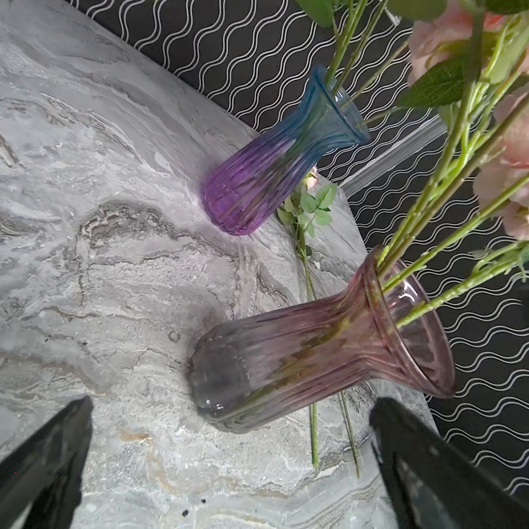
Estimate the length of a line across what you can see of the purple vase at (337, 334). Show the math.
Actual span ≈ 22.1 cm
Opposite edges: (190, 360), (438, 317)
Span in pixels = sqrt((438 - 190)^2 + (360 - 317)^2) = 252 px
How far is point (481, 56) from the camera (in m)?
0.138
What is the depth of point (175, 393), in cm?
28.7
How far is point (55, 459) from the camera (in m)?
0.076
